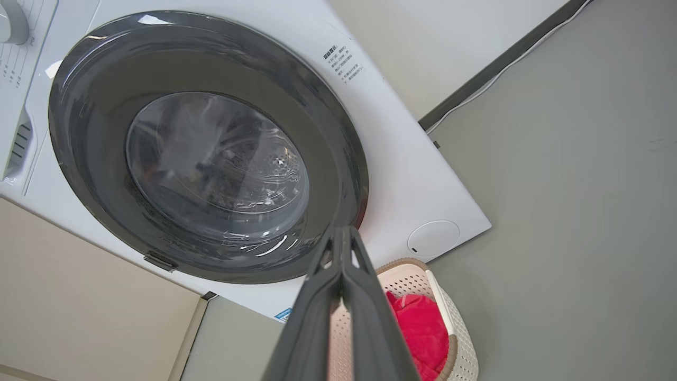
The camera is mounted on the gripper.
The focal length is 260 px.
Determine whether the point at (112,196) is located at a distance greater than 1 m from the camera.
no

Determine whether the point at (269,14) is located at a distance greater than 0.1 m from the camera.
yes

Determine whether the point at (245,153) is located at a distance greater than 0.89 m from the camera.
no

